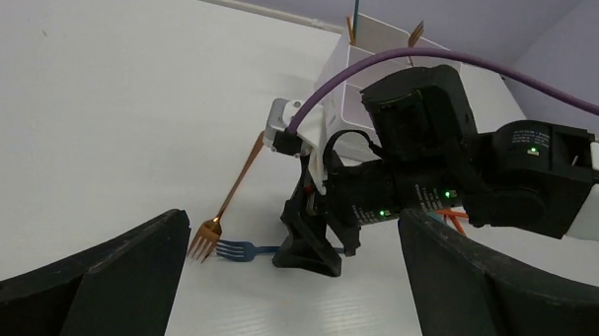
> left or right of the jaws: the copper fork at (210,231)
left
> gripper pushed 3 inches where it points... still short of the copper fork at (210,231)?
yes
